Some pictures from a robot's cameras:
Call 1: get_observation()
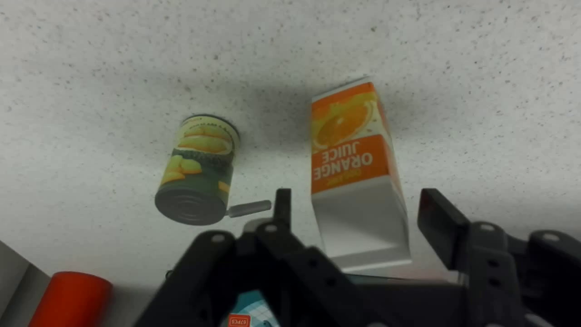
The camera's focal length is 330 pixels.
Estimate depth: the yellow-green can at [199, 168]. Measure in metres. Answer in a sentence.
It's roughly 0.197 metres from the lens.
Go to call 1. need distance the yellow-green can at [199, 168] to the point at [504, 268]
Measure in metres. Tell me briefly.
~0.157 metres
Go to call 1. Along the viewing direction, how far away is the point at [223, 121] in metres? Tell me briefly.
0.227 metres from the camera.
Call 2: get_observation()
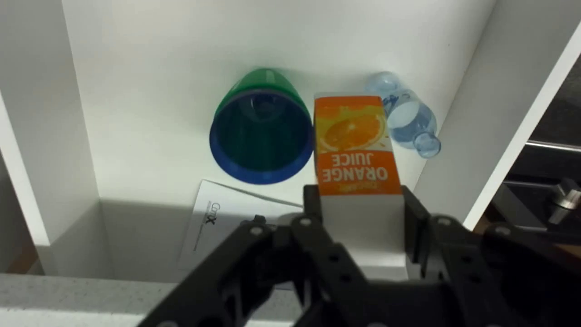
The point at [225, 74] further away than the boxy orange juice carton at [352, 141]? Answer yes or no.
Yes
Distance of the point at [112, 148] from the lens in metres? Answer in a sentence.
The point at [112, 148] sits about 0.356 metres away.
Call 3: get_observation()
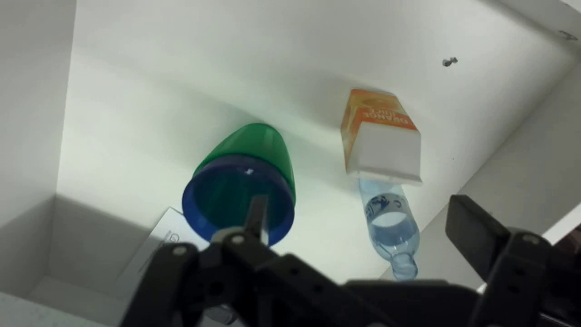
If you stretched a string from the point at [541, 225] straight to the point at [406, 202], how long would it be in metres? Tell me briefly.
Approximately 0.088 metres.
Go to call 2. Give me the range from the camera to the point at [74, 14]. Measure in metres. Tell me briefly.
Depth: 0.285 metres.
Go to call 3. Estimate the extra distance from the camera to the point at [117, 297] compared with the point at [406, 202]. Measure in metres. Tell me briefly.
0.171 metres farther.
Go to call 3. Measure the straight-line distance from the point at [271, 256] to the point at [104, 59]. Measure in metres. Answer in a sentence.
My estimate is 0.265 metres.
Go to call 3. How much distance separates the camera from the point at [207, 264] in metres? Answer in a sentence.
I'd estimate 0.111 metres.
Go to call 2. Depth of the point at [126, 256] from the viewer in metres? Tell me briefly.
Looks like 0.445 metres.
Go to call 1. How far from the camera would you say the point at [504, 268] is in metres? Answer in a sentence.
I'd say 0.092 metres.
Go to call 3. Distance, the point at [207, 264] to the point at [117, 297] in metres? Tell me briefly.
Close to 0.410 metres.
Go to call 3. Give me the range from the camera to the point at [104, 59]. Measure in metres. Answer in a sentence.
It's 0.282 metres away.
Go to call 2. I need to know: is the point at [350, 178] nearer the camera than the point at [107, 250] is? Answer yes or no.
Yes
